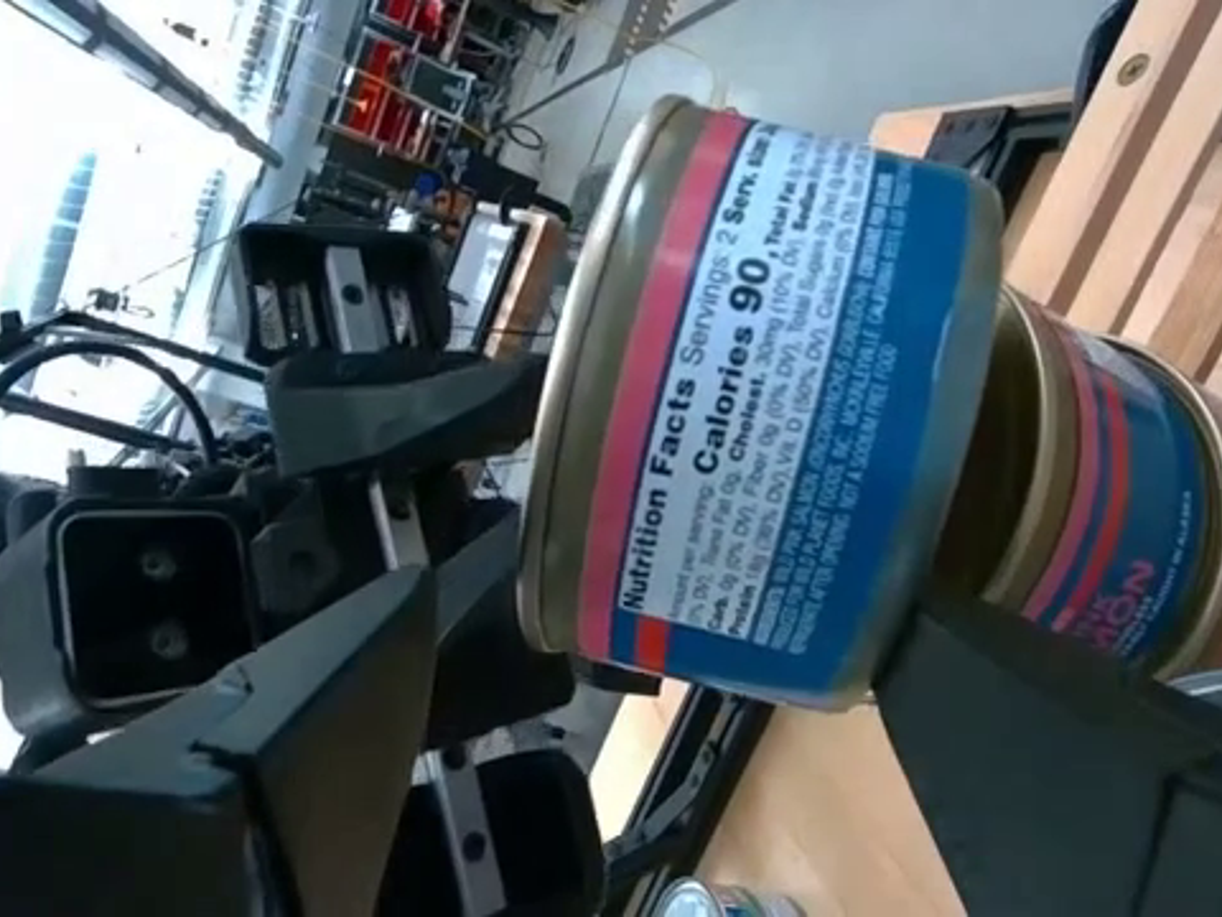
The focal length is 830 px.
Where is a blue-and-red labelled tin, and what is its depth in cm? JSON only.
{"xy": [790, 406], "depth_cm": 9.1}
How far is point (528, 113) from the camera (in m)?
4.471
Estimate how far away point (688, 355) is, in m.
0.092
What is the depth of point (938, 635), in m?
0.088
